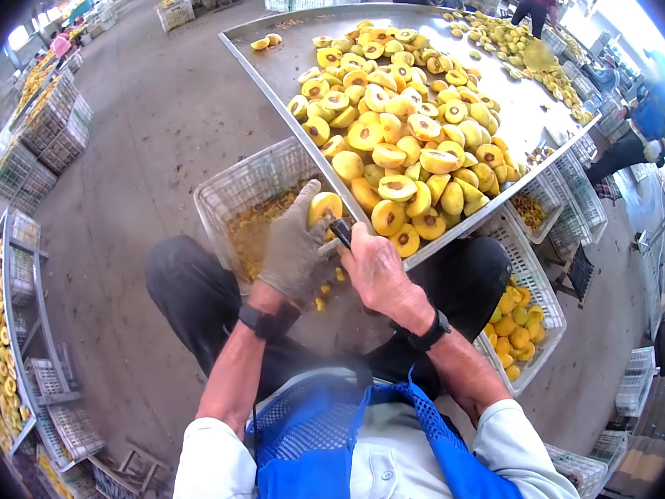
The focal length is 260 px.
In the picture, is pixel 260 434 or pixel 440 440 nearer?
pixel 440 440

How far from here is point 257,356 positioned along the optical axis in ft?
1.058

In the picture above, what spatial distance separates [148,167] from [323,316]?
108.5cm

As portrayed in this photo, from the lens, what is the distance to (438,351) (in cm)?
31.2

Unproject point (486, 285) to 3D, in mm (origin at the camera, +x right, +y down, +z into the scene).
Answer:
(299, 69, 429)

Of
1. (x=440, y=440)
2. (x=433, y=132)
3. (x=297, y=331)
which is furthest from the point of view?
(x=297, y=331)

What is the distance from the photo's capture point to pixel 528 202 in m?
0.851

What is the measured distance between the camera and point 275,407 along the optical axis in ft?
1.201

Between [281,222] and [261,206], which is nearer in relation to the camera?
[281,222]

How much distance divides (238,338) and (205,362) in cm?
11.5

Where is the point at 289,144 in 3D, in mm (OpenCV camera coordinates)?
(-132, -321, 732)

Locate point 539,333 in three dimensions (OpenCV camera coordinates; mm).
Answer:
(720, 287, 639)

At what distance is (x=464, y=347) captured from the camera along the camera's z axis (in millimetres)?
305

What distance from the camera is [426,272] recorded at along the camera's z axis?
19.97 inches

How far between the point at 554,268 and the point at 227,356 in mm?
1415

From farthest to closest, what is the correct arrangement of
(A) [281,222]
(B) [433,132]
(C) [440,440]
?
1. (B) [433,132]
2. (A) [281,222]
3. (C) [440,440]

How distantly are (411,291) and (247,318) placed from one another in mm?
220

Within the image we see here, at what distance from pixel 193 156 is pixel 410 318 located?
44.40 inches

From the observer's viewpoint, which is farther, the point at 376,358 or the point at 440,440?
the point at 376,358

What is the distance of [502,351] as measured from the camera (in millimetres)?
629

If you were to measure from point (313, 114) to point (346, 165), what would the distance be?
166 mm

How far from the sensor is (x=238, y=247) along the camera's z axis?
2.548ft

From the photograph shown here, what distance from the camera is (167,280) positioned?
13.71 inches
